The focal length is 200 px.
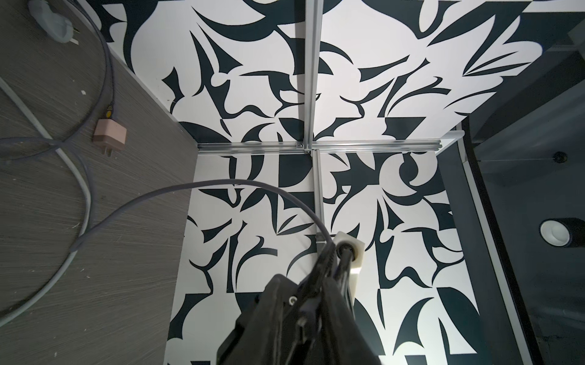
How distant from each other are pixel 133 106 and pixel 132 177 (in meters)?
0.150

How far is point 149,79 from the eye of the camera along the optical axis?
1.695ft

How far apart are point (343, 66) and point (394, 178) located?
0.469m

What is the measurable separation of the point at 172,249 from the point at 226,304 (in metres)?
0.237

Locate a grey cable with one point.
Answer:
(120, 212)

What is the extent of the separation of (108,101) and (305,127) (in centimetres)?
49.1

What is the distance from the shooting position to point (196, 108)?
24.80 inches

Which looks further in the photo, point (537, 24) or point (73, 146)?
point (537, 24)

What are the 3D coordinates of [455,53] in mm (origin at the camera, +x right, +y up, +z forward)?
(362, 265, 470)

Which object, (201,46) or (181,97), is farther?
(181,97)

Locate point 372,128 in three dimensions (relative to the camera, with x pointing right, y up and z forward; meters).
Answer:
(0.267, 0.159, 0.736)

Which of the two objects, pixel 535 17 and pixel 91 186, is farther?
pixel 535 17

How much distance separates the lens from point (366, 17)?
0.393 m

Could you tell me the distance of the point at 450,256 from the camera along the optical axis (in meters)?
0.693

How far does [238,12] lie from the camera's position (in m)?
0.385

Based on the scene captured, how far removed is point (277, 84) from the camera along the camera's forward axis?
548 millimetres

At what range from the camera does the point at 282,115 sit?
67.0cm

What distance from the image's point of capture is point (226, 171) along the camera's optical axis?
0.805 metres

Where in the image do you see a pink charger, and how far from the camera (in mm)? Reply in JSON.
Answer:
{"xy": [109, 133], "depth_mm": 375}
